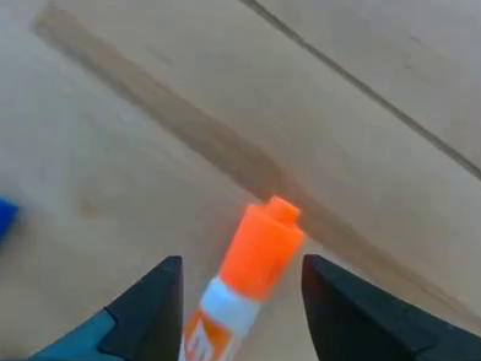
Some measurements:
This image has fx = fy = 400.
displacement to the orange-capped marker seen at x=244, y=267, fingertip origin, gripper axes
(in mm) 1 millimetre left, 0 millimetres up and 5 millimetres forward, relative to the hand.
